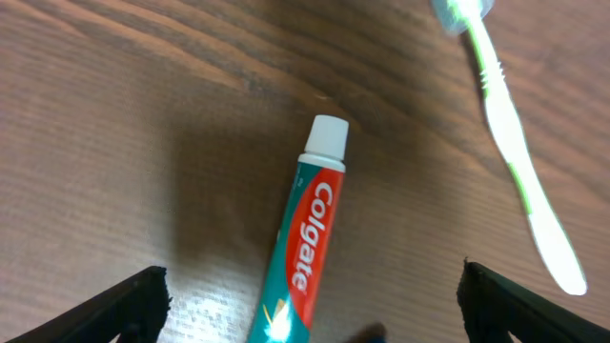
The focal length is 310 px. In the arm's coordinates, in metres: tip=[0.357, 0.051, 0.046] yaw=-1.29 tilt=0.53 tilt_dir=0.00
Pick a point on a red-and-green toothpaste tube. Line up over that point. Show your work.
Red-and-green toothpaste tube: pixel (284, 311)
Going straight down, the gripper lands at: (290, 256)
Offset right in the image ≈ -0.002 m
Offset up in the image ≈ -0.023 m
Image right, in the arm's axes = (cos(yaw), sin(yaw)) = (cos(-1.29), sin(-1.29)) = (0.277, -0.961)
Image up, in the arm's axes = (-sin(yaw), cos(yaw)) = (0.961, 0.277)
Move = offset right × image right + offset up × image up = -0.002 × (0.277, -0.961) + (-0.023) × (0.961, 0.277) = (-0.023, -0.004) m
New position = tip + move = (0.357, 0.051) + (-0.023, -0.004) = (0.334, 0.047) m
Length of the move = √((-0.023)² + (-0.004)²) = 0.023 m
Lined up before moving (within 0.02 m)? 0.023 ≥ 0.02, so no
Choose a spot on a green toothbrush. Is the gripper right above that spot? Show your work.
Green toothbrush: pixel (464, 19)
Going straight down, the gripper lands at: (290, 256)
Offset right in the image ≈ 0.082 m
Offset up in the image ≈ 0.112 m
Image right, in the arm's axes = (cos(yaw), sin(yaw)) = (cos(-1.29), sin(-1.29)) = (0.277, -0.961)
Image up, in the arm's axes = (-sin(yaw), cos(yaw)) = (0.961, 0.277)
Move = offset right × image right + offset up × image up = 0.082 × (0.277, -0.961) + 0.112 × (0.961, 0.277) = (0.130, -0.048) m
New position = tip + move = (0.357, 0.051) + (0.130, -0.048) = (0.487, 0.003) m
Length of the move = √(0.130² + (-0.048)²) = 0.139 m
Lined up (within 0.02 m)? 0.139 ≥ 0.02, so no
